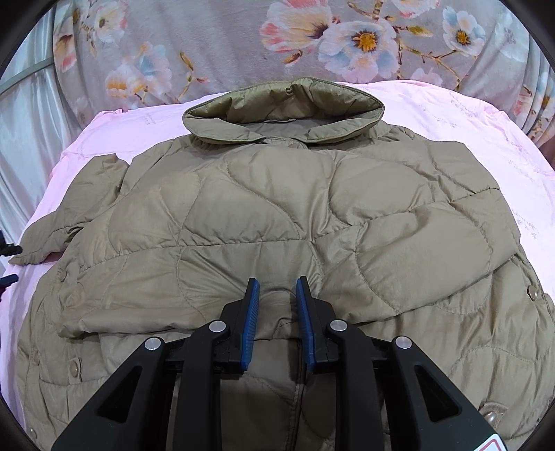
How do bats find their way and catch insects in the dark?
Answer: Many bats make high-pitched sounds and listen for the echoes.
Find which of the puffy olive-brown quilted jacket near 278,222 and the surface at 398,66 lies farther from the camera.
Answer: surface at 398,66
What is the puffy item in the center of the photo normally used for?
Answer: Keeping someone warm in cold weather
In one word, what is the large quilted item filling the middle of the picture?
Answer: Jacket
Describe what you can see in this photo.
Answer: A puffy olive-brown jacket is spread out on a pale pink surface, with part of it folded over. Behind it is a panel with a pattern of large flowers. Dark gripper fingers reach in from the bottom, and the tip of another gripper shows at the left edge.
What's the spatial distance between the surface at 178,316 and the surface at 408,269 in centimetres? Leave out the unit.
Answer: 13.2
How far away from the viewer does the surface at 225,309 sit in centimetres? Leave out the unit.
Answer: 9.0
